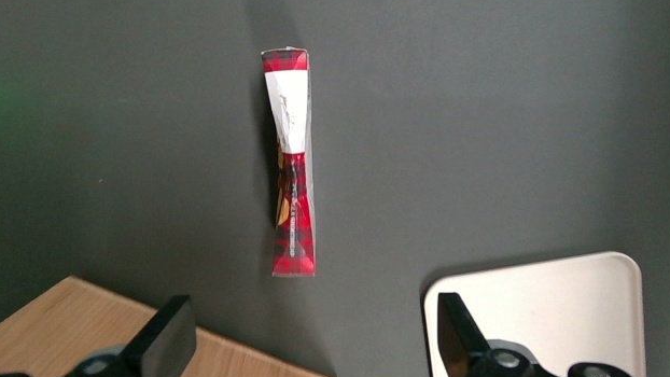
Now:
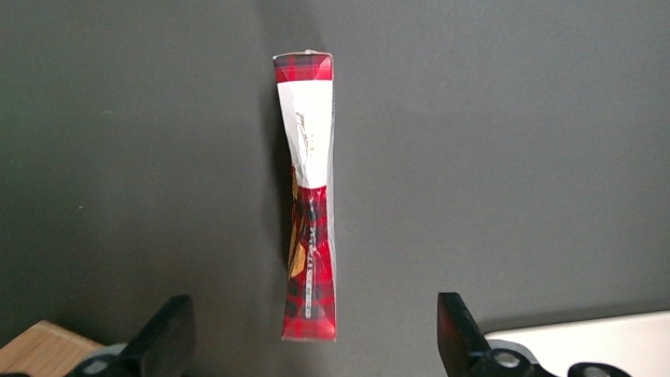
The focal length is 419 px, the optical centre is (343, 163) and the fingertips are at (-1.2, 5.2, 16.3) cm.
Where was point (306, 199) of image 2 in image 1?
[288, 162]
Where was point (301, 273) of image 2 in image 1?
[286, 220]
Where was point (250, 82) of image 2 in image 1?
[241, 73]
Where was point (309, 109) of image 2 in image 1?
[290, 92]
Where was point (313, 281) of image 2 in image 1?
[296, 226]
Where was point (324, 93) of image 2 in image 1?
[302, 79]
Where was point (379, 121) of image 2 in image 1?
[348, 103]
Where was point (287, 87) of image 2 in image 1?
[272, 76]
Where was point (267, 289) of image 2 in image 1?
[259, 245]
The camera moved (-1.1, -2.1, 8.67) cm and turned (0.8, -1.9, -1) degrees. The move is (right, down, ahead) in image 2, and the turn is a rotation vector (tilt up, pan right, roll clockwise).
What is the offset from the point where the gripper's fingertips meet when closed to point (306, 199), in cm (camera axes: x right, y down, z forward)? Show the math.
Same point in image 1: (288, 162)
Lens distortion: small
Corrected for the turn = (288, 162) rotated by (-0.8, 1.9, 1) degrees = (302, 167)
Shift in y = 167 - 199 = -32 px
Pixels from centre = 167 - 163 = 4 px
Depth = (focal length × move down - pixels from centre × move ahead) / shift = (419 × (-2.1) - 4 × 8.67) / (-32) = (-879.9 - 34.68) / (-32) = -914.58 / (-32) = 28.6 cm
Right of the camera = (x - centre x) × depth / focal length = (306 - 343) × 28.6 / 419 = -2.5 cm
Down from the camera = (y - centre y) × depth / focal length = (199 - 163) × 28.6 / 419 = 2.5 cm
Offset = (right, down, depth) - fingertips = (-2.5, 2.5, 28.6) - (-1.2, 5.2, 16.3) = (-1.3, -2.7, 12.3) cm
If I closed now, would that point be between the fingertips? no
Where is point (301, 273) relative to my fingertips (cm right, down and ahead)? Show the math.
Same point in image 1: (286, 220)
Lens distortion: small
Corrected for the turn = (286, 220) rotated by (-0.8, 1.9, 1) degrees = (299, 225)
Shift in y = 225 - 273 = -48 px
Pixels from centre = 225 - 163 = 62 px
Depth = (focal length × move down - pixels from centre × move ahead) / shift = (419 × (-2.1) - 62 × 8.67) / (-48) = (-879.9 - 537.54) / (-48) = -1417.44 / (-48) = 29.5 cm
Right of the camera = (x - centre x) × depth / focal length = (301 - 343) × 29.5 / 419 = -3.0 cm
Down from the camera = (y - centre y) × depth / focal length = (273 - 163) × 29.5 / 419 = 7.7 cm
Offset = (right, down, depth) - fingertips = (-3.0, 7.7, 29.5) - (-1.2, 5.2, 16.3) = (-1.8, 2.5, 13.2) cm
If I closed now, would that point be between the fingertips? no
